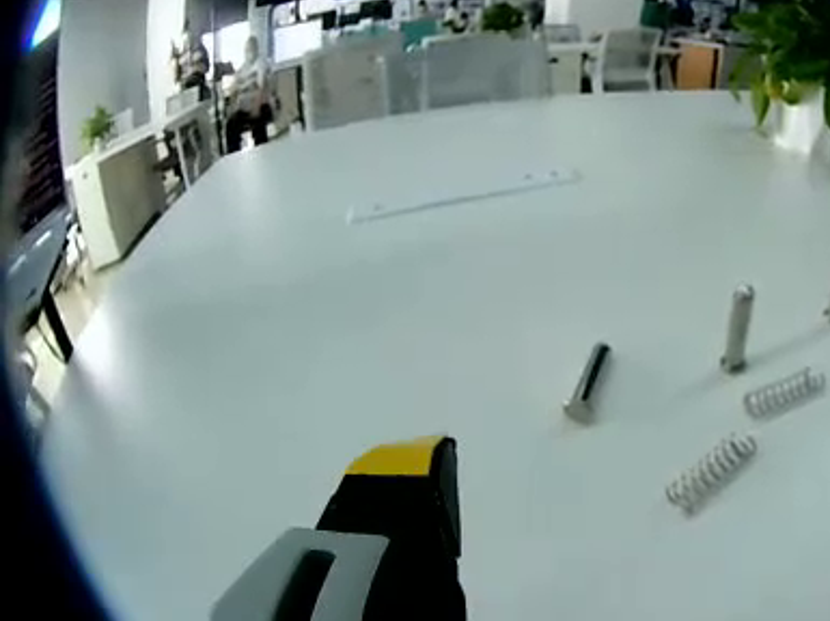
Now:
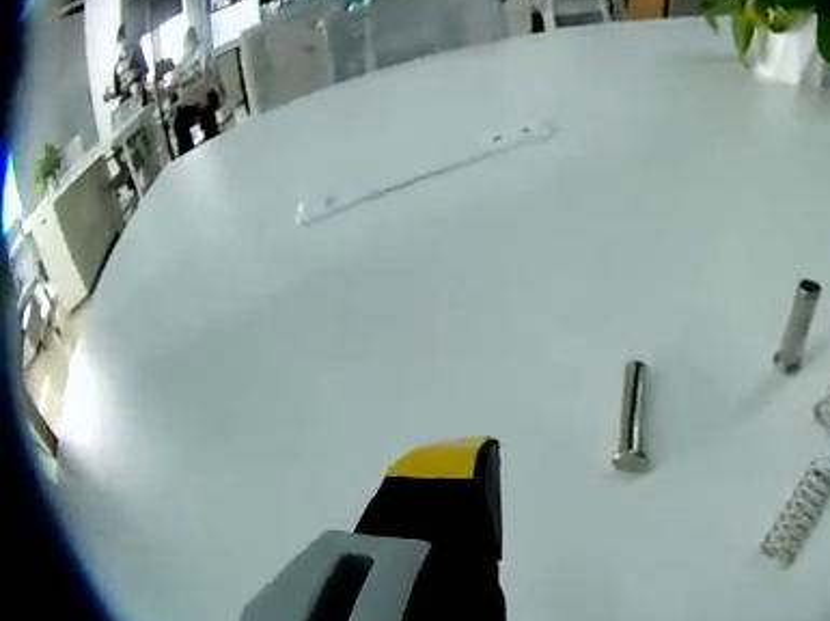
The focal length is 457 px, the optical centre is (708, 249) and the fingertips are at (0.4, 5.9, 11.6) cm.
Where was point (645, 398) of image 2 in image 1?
[603, 373]
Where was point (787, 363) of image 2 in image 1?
[732, 365]
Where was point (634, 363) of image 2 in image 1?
[602, 346]
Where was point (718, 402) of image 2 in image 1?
[663, 385]
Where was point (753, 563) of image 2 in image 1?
[659, 508]
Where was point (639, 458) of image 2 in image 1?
[587, 411]
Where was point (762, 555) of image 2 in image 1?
[667, 501]
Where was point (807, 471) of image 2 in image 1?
[723, 440]
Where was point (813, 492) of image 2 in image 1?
[725, 458]
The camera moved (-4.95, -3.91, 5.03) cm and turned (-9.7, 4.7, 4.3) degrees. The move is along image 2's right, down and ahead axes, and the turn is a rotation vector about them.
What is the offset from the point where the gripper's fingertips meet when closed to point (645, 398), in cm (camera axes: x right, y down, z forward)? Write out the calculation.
In image 1: (603, 373)
Lens distortion: small
Corrected for the turn = (603, 373) rotated by (9.7, -4.7, -4.3) degrees = (573, 303)
Shift in y = 303 - 398 = -95 px
Pixels from centre = 303 - 249 = 54 px
Depth = (focal length * move down - pixels from centre * move ahead) / shift = (457 * (-3.91) - 54 * 5.03) / (-95) = (-1786.87 - 271.62) / (-95) = -2058.49 / (-95) = 21.7 cm
Right of the camera: about -3.2 cm
Down from the camera: about 7.4 cm
Offset = (right, down, depth) - fingertips = (-3.2, 7.4, 21.7) - (0.4, 5.9, 11.6) = (-3.6, 1.5, 10.1) cm
Would closing now pinch that exact spot? no
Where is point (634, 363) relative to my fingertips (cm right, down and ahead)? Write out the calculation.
In image 1: (602, 346)
Lens distortion: small
Corrected for the turn = (602, 346) rotated by (9.7, -4.7, -4.3) degrees = (569, 278)
Shift in y = 278 - 363 = -85 px
Pixels from centre = 278 - 249 = 29 px
Depth = (focal length * move down - pixels from centre * move ahead) / shift = (457 * (-3.91) - 29 * 5.03) / (-85) = (-1786.87 - 145.87) / (-85) = -1932.74 / (-85) = 22.7 cm
Right of the camera: about -3.8 cm
Down from the camera: about 5.9 cm
Offset = (right, down, depth) - fingertips = (-3.8, 5.9, 22.7) - (0.4, 5.9, 11.6) = (-4.2, 0.0, 11.1) cm
Would closing now pinch that exact spot? no
